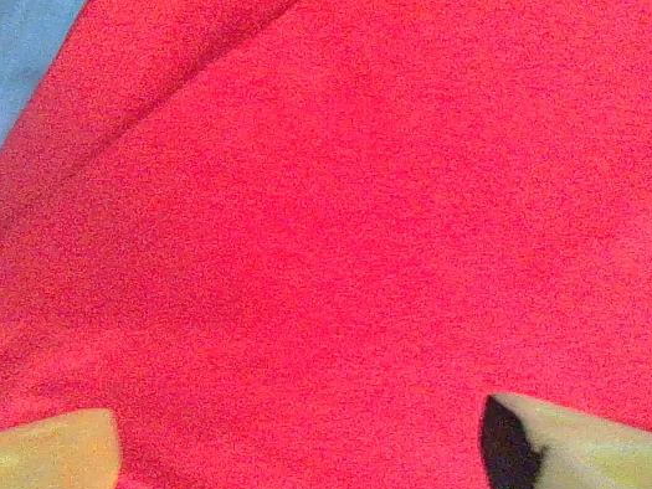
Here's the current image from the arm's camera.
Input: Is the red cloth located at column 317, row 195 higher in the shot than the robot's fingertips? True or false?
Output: true
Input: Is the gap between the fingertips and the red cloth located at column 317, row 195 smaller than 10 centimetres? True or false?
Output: true
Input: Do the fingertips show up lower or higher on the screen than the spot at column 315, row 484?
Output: higher
